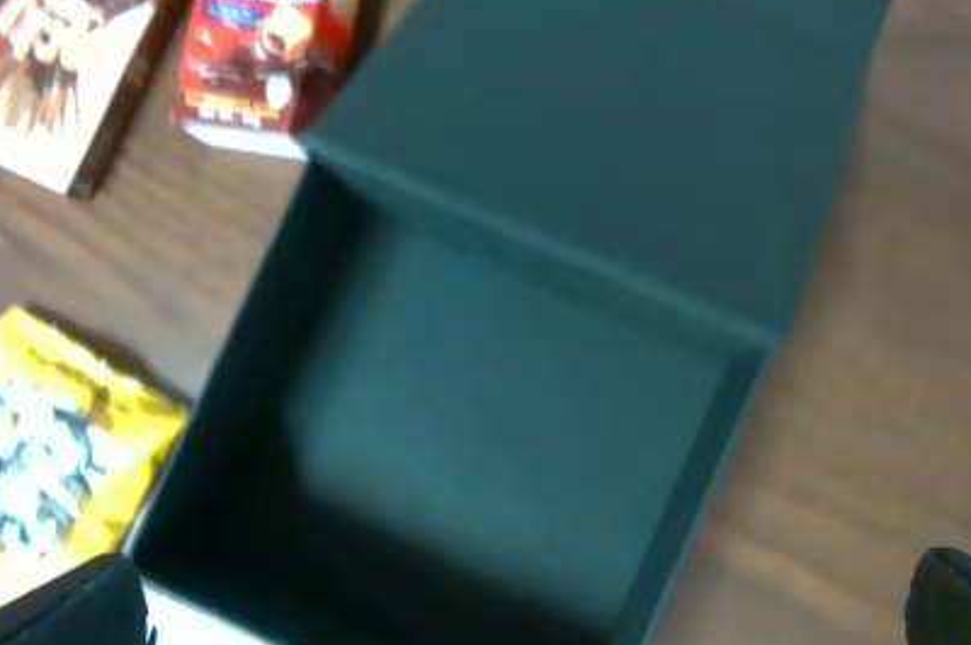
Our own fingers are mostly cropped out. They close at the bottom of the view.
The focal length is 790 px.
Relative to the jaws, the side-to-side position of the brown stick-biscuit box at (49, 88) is 22.9 cm left.
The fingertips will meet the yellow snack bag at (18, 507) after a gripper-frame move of 23.3 cm left, 15.7 cm down and 22.2 cm forward.
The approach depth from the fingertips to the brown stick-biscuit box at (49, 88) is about 32.1 cm.
